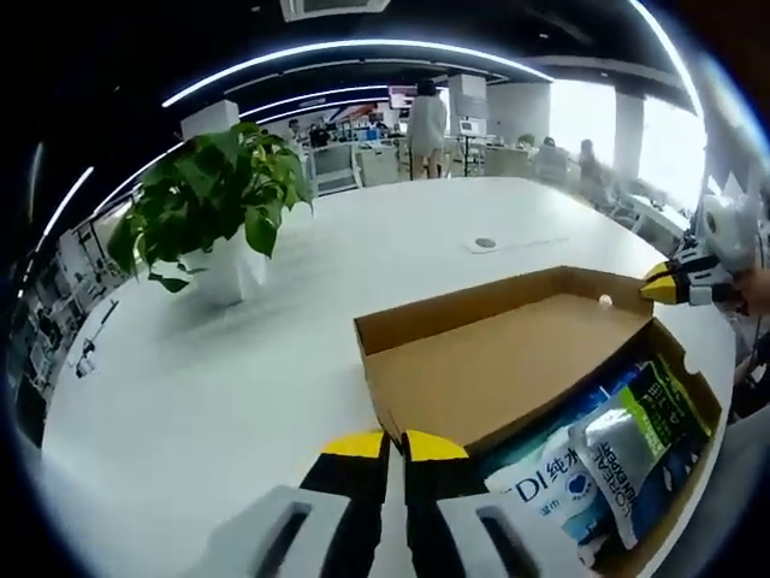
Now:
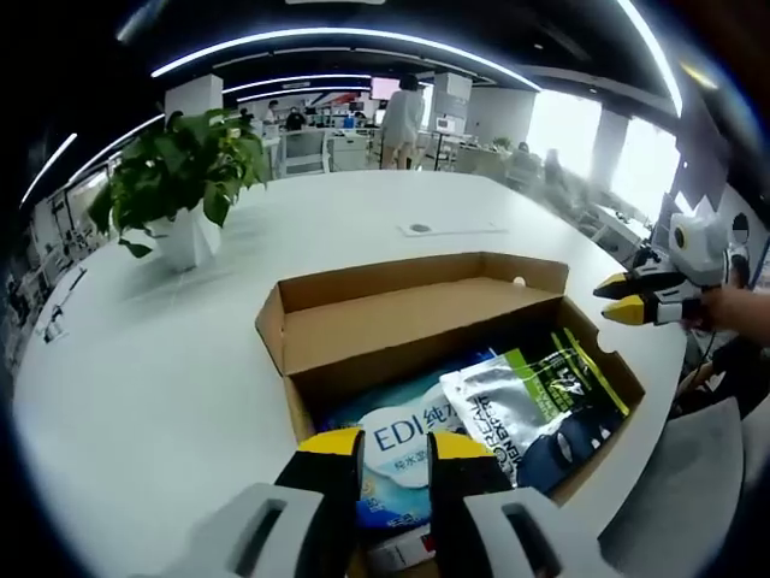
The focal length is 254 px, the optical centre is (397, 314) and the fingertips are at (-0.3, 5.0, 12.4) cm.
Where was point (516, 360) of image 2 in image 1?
[627, 399]
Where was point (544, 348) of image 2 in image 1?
[645, 380]
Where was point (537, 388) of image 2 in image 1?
[645, 424]
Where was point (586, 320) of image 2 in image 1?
[675, 343]
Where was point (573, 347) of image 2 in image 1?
[667, 373]
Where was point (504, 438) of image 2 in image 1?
[623, 481]
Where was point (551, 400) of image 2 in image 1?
[656, 434]
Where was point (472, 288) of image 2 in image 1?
[564, 313]
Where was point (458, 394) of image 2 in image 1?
[583, 444]
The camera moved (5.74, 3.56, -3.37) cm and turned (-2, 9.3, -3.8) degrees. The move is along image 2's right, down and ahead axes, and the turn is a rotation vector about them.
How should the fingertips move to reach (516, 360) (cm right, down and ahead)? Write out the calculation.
Match in image 1: (627, 399)
Lens distortion: too large to triangulate
Depth ≈ 19.9 cm
Right of the camera ≈ 10.3 cm
Down from the camera ≈ 4.0 cm
From the fingertips = (right, down, depth) − fingertips = (10.3, 4.0, 19.9) − (-0.3, 5.0, 12.4) = (10.6, -1.0, 7.5) cm
Between the fingers? no
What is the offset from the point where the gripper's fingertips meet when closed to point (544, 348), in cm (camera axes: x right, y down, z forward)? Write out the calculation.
Match in image 1: (645, 380)
Lens distortion: too large to triangulate
Depth ≈ 20.9 cm
Right of the camera ≈ 13.8 cm
Down from the camera ≈ 3.2 cm
From the fingertips = (right, down, depth) − fingertips = (13.8, 3.2, 20.9) − (-0.3, 5.0, 12.4) = (14.1, -1.8, 8.5) cm
Between the fingers? no
